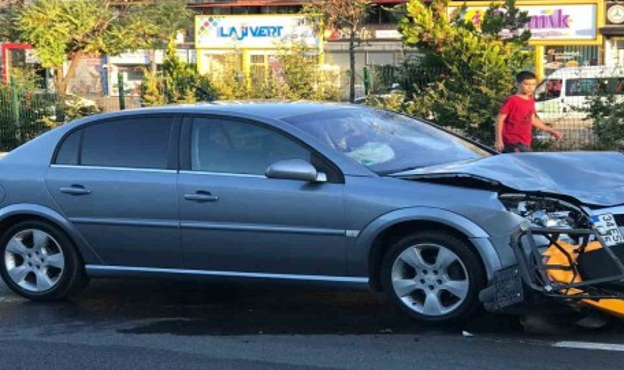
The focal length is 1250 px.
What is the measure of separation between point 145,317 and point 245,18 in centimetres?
3135

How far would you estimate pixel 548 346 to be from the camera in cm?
723

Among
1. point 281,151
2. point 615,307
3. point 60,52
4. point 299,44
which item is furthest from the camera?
point 60,52

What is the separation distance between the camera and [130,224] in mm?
8701

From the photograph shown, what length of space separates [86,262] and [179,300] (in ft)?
2.36

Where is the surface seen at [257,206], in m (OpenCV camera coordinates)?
(-0.35, 0.14, 8.19)

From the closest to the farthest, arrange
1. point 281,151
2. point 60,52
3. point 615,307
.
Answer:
1. point 615,307
2. point 281,151
3. point 60,52

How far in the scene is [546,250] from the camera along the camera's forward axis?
718cm

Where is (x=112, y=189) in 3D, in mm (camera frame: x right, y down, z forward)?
(-1387, 34, 8791)

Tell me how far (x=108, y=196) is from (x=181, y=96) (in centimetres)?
1161

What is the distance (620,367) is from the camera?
6642 mm

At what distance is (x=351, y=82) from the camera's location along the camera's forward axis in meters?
19.5

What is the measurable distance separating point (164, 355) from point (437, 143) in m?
2.58

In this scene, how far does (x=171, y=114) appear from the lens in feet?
29.0

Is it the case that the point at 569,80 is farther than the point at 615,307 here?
Yes

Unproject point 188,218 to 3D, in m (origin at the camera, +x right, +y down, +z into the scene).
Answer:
(-0.83, 0.23, 8.47)

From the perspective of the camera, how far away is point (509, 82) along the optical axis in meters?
17.0

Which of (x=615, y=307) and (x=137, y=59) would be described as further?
(x=137, y=59)

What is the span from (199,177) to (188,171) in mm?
123

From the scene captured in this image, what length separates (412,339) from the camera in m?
7.55

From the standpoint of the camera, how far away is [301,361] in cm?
715

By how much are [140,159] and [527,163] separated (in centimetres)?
272

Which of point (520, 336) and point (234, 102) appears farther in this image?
point (234, 102)
